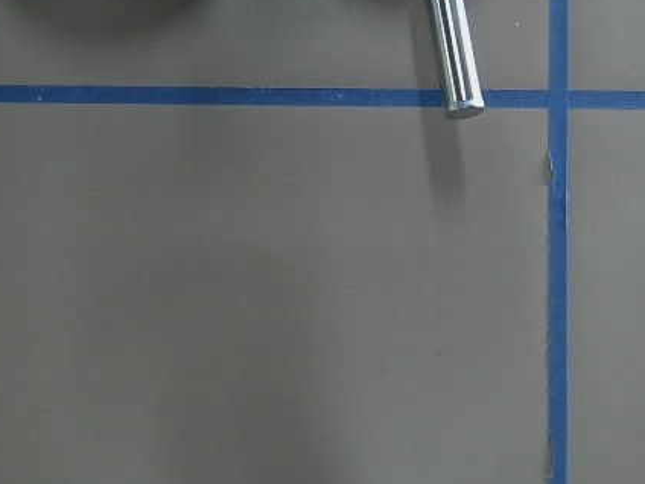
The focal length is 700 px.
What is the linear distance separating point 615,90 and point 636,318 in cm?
12.3

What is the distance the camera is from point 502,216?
0.381 meters

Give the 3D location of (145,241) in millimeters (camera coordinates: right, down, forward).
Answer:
(-98, -1, 390)

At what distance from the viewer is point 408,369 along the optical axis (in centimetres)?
38.3

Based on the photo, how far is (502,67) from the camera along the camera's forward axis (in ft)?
1.251

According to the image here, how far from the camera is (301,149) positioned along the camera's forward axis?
38.6 centimetres

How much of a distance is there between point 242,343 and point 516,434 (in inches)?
6.05

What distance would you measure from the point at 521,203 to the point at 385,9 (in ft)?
0.427

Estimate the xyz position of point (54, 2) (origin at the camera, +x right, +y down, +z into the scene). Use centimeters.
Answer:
(-15.3, -13.6, 39.3)

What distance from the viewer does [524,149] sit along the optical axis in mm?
381

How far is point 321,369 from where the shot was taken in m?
0.385

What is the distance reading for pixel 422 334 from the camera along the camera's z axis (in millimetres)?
383

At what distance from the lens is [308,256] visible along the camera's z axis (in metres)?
0.386

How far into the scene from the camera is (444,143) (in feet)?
1.255

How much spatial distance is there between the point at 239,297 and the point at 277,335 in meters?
0.029

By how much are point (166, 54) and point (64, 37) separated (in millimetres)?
60

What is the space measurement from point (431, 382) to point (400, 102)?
15.3 cm

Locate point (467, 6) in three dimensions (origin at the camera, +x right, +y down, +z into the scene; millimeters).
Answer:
(80, -130, 382)
